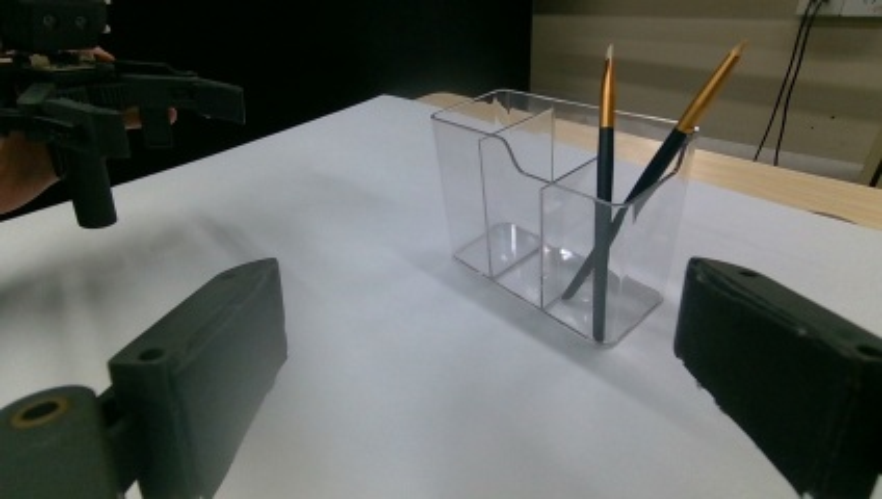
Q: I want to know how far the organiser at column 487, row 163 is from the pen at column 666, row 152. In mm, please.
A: 84mm
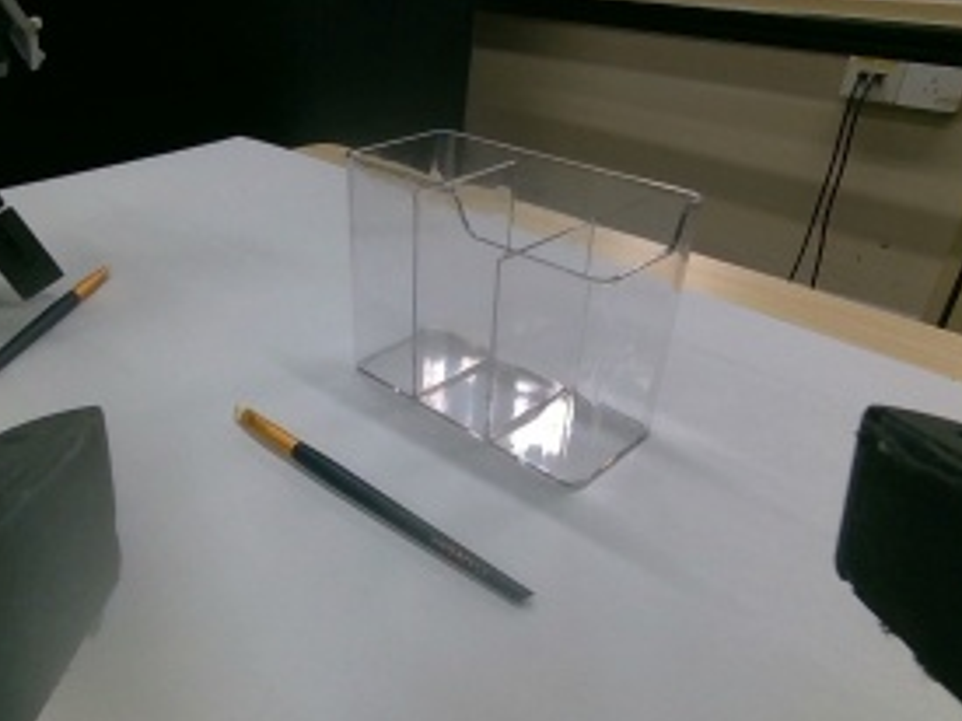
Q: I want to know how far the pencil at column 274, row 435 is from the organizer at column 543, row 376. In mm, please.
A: 109mm
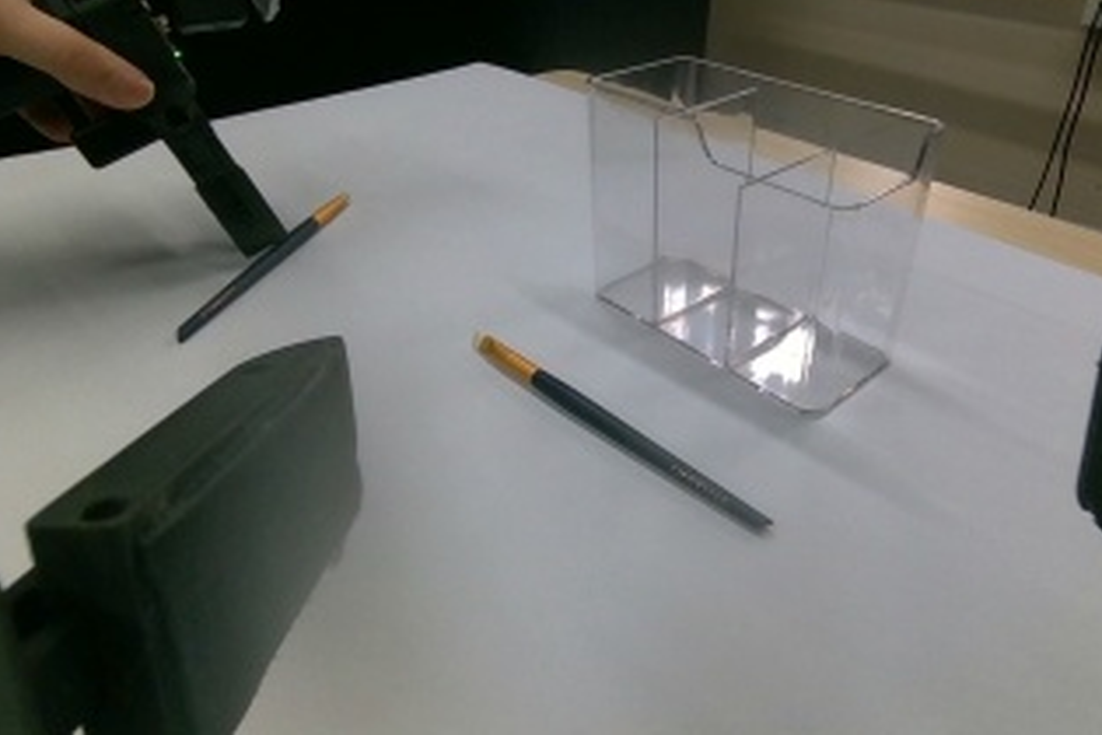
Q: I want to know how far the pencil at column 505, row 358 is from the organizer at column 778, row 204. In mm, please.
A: 125mm
